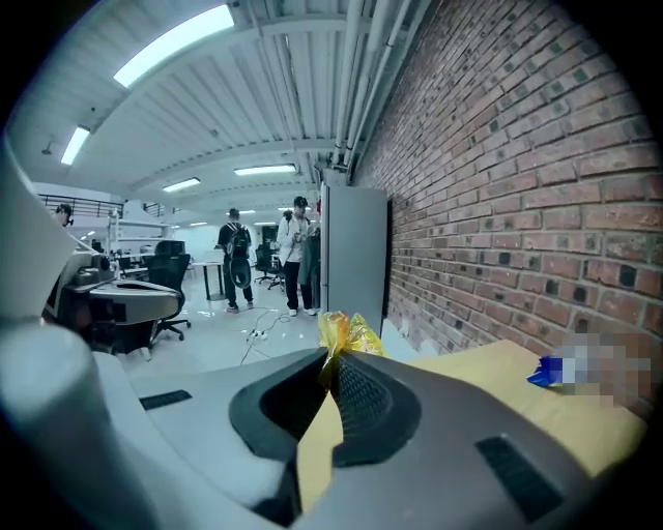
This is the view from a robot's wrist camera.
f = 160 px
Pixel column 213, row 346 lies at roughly 1291 millimetres from the camera.
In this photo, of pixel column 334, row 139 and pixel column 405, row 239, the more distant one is pixel column 334, row 139.
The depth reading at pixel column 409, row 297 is 1005 millimetres.
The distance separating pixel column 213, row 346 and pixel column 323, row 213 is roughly 1694 millimetres.
